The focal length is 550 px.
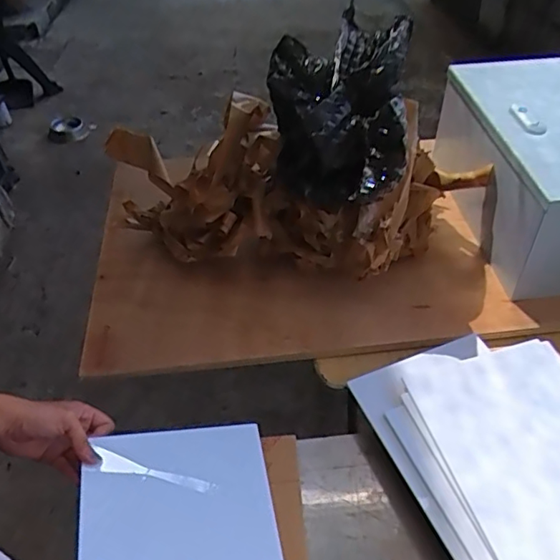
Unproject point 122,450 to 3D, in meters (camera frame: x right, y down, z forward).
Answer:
(-0.177, 0.192, 0.618)

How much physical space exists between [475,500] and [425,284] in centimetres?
36.9

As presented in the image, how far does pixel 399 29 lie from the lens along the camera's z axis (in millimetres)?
846

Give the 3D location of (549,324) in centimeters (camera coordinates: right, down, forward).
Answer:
(40.3, 6.6, 80.7)

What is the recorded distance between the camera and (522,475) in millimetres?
591

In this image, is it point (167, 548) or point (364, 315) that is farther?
point (364, 315)

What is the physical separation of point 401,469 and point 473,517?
3.53 inches

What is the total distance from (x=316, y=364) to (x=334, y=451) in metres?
0.147

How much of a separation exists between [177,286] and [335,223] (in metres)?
0.295

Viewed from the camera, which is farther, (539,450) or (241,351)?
(241,351)

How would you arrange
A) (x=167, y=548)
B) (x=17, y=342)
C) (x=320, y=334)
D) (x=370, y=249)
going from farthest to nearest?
1. (x=17, y=342)
2. (x=320, y=334)
3. (x=370, y=249)
4. (x=167, y=548)

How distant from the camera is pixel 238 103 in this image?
849 mm

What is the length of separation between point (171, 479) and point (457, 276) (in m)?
0.532

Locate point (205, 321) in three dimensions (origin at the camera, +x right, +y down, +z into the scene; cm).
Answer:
(-11.8, 6.6, 86.3)

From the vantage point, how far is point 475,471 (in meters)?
0.598

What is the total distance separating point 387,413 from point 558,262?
37.6 centimetres

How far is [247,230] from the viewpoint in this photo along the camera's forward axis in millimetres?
847

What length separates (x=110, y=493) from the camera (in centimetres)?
59.1

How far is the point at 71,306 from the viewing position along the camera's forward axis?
209.3 cm

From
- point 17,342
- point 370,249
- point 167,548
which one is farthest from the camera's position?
point 17,342

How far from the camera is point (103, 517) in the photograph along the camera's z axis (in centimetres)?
57.6

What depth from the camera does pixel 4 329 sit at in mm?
1983
